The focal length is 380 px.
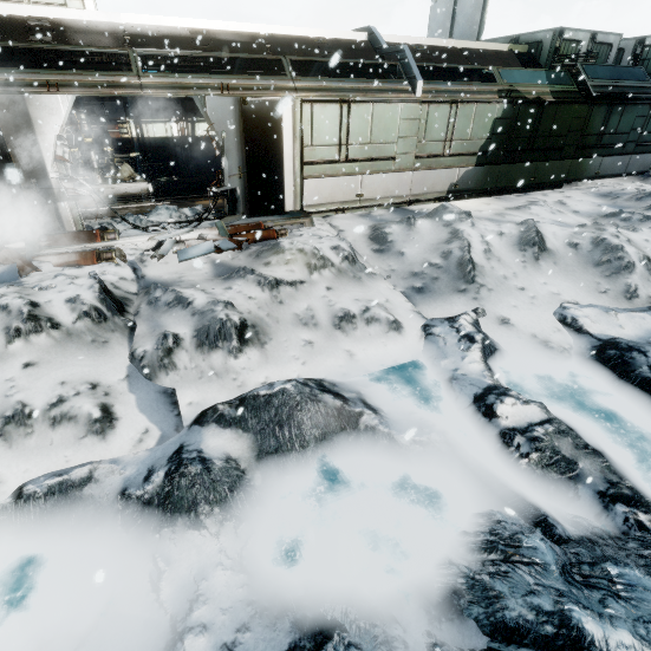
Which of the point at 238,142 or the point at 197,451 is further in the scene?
the point at 238,142

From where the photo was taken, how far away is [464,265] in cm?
835

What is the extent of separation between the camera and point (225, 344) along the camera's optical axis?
18.8 ft

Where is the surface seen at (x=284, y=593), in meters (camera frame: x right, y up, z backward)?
(-0.39, -2.46, -3.44)

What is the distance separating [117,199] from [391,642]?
1509 centimetres

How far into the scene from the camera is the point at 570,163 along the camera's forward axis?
1449 centimetres

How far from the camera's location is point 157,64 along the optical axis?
11.9 metres

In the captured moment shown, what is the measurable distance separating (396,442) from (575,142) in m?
14.7

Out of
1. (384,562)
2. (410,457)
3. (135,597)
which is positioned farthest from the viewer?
(410,457)

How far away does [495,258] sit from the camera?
29.2 ft

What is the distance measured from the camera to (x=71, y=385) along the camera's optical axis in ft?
15.8

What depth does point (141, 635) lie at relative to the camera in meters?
3.10

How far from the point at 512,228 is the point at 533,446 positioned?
683cm

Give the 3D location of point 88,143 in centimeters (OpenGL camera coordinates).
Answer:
(-844, 645, -1302)

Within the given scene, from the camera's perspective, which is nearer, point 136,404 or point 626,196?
point 136,404

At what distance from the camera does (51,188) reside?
744 centimetres

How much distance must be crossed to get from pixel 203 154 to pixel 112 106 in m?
3.66

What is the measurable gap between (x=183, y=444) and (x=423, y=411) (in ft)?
11.0

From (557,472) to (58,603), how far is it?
17.5 feet

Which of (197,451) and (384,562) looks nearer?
(384,562)

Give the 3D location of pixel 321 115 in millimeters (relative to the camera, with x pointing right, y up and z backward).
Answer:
(-111, 5309, -9579)

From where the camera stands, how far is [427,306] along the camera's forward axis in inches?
309

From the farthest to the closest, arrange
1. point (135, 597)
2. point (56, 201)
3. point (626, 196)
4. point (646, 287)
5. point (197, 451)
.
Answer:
point (626, 196) > point (646, 287) > point (56, 201) > point (197, 451) > point (135, 597)
